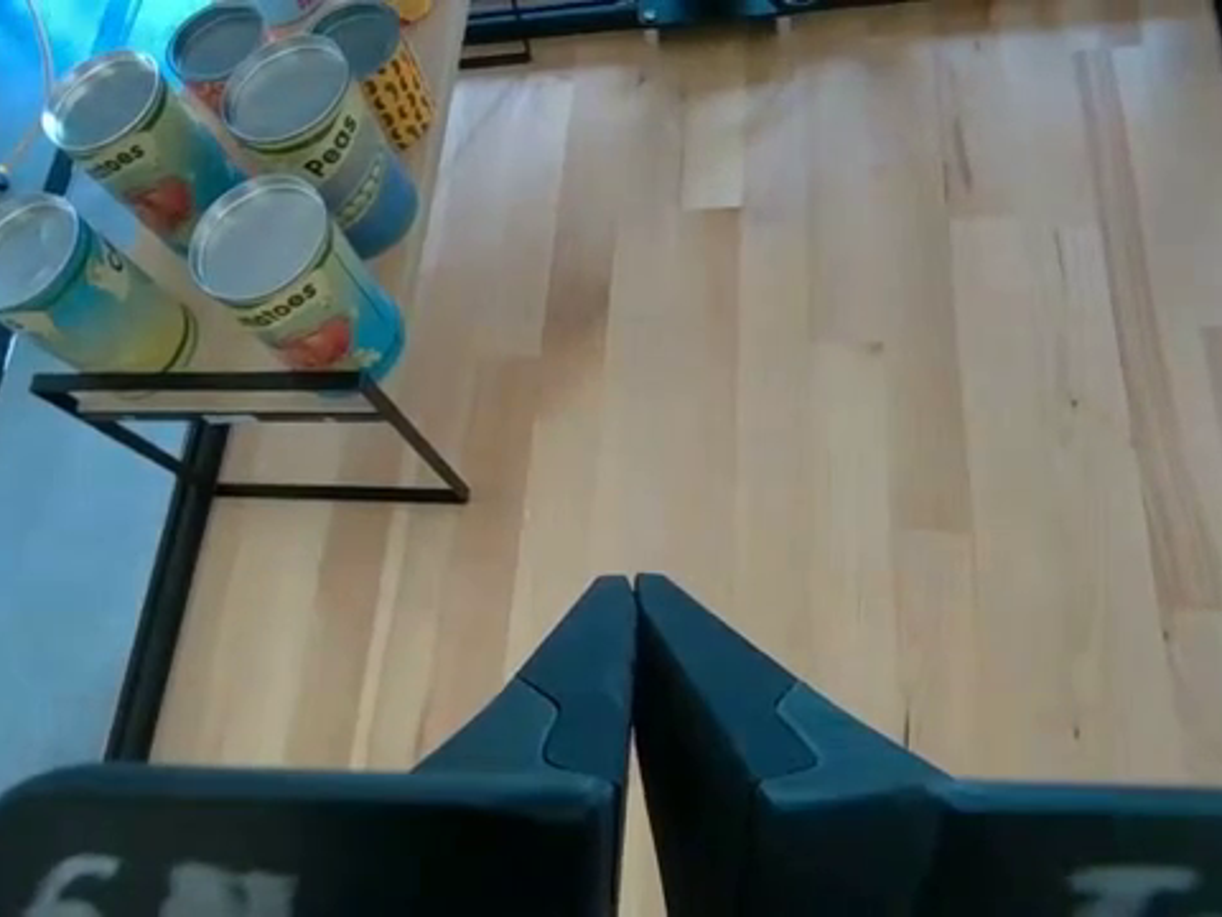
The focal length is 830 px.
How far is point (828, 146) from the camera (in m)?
0.616
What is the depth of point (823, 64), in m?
0.644
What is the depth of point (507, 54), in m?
0.719
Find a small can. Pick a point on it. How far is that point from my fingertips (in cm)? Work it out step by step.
Where the fingertips would meet: pixel (625, 611), depth ≈ 11.0 cm
Small can: pixel (42, 276), depth ≈ 39.6 cm
Ahead = object depth - fingertip depth = 39.6 - 11.0 = 28.6 cm
Right of the fingertips ≈ -25.6 cm
Down from the fingertips ≈ -11.1 cm
Total distance = sqrt(ahead^2 + right^2 + down^2) = sqrt(28.6^2 + (-25.6)^2 + (-11.1)^2) = 40.0 cm
